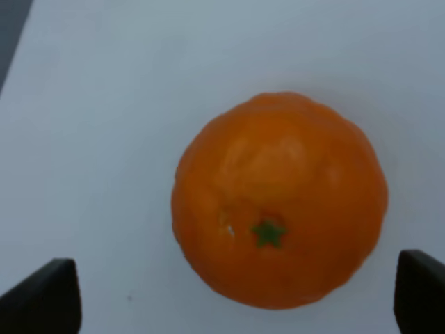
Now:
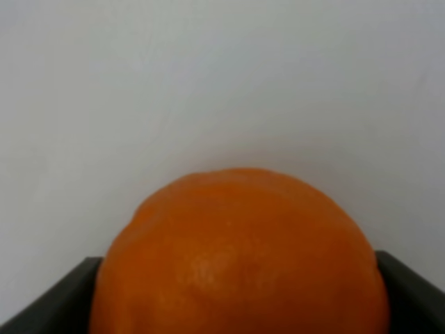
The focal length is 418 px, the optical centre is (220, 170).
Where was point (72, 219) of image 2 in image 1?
[186, 91]
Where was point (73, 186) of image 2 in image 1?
[191, 64]
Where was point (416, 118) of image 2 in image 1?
out of view
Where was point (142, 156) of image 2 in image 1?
[248, 45]
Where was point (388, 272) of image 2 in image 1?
on the gripper
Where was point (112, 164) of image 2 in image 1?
[224, 49]
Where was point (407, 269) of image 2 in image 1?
on the gripper
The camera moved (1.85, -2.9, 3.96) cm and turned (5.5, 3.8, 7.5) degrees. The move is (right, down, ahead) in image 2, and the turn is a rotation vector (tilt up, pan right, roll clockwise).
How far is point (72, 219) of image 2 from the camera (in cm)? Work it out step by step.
Same point in image 1: (186, 91)
Lens distortion: small
Without the rotation = (186, 91) rotated by (-5.5, -3.8, -7.5) degrees = (151, 138)
Shift in y = 138 - 219 = -81 px
Pixels from centre = 138 - 170 = -32 px
Depth = (focal length · move down - pixels from centre · move ahead) / shift = (418 · (-2.9) - (-32) · 3.96) / (-81) = (-1212.2 - (-126.72)) / (-81) = -1085.48 / (-81) = 13.4 cm
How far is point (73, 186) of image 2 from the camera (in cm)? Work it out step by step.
Same point in image 1: (191, 64)
Lens distortion: small
Without the rotation = (191, 64) rotated by (-5.5, -3.8, -7.5) degrees = (153, 111)
Shift in x = 153 - 73 = 80 px
Pixels from centre = 153 - 220 = -67 px
Depth = (focal length · move right - pixels from centre · move ahead) / shift = (418 · 1.85 - (-67) · 3.96) / 80 = (773.3 - (-265.32)) / 80 = 1038.62 / 80 = 13.0 cm
